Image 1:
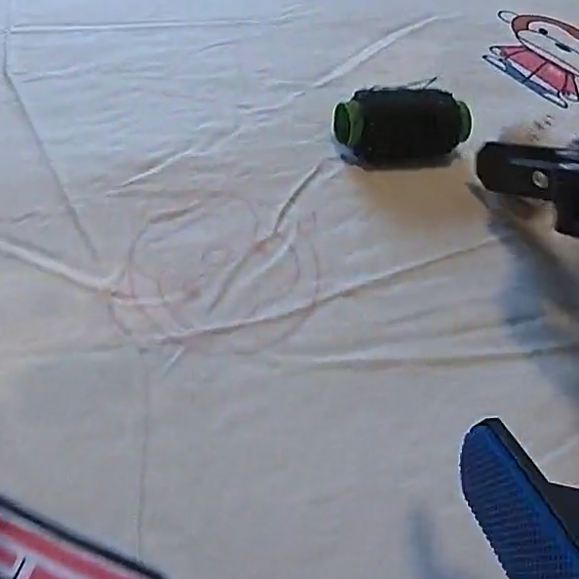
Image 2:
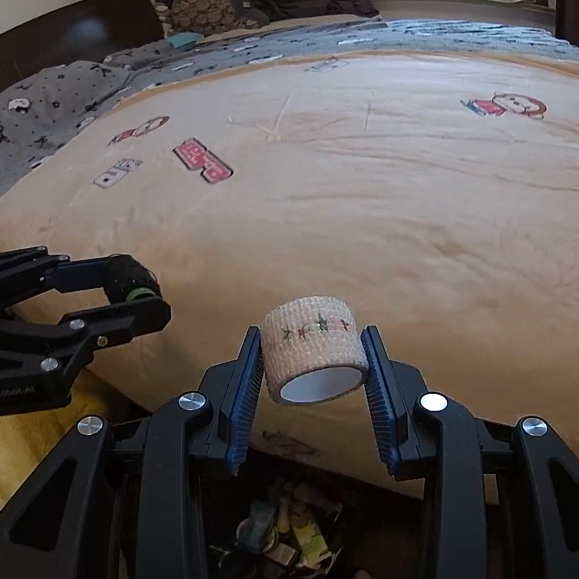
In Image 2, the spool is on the left.
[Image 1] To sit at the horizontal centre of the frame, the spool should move left.
